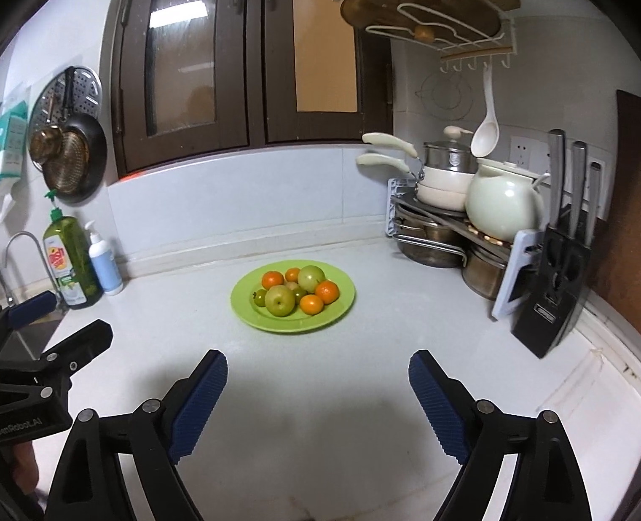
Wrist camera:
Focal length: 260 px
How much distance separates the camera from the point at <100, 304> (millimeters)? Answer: 446
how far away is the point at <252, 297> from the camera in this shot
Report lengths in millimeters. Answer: 458
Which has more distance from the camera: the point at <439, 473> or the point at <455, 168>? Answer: point at <455, 168>
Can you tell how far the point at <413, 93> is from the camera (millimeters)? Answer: 553
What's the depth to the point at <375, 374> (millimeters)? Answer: 310
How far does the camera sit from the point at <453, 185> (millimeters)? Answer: 481
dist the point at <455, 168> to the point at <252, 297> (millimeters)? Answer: 492
